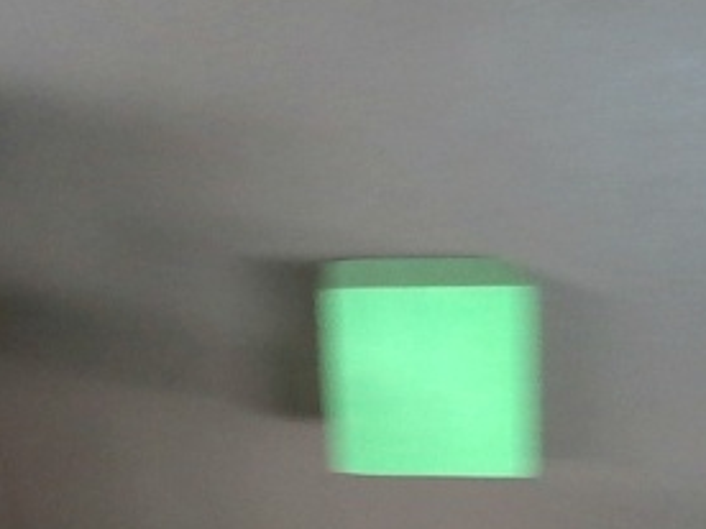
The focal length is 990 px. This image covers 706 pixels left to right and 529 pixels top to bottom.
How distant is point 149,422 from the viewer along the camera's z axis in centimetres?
35.8

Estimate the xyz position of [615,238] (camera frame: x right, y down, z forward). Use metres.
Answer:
(0.092, -0.009, 0.349)

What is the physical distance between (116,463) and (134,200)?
0.098m

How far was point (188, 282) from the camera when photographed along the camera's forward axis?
350 mm

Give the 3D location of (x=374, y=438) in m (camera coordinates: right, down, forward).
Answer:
(0.006, 0.053, 0.299)

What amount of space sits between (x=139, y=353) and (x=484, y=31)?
0.165 meters

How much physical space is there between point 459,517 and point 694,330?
10.9cm

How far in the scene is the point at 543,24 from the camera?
1.107 feet

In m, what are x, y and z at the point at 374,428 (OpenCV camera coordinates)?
(0.006, 0.049, 0.299)

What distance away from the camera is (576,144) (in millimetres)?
344

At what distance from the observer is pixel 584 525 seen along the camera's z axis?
367 mm

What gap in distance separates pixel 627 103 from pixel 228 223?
144 mm

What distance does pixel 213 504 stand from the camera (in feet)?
1.195

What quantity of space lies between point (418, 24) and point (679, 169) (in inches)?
4.08

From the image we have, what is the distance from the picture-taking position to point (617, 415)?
0.360 metres

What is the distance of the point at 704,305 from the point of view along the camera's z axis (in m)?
0.354

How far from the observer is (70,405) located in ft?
1.171

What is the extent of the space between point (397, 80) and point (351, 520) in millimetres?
161
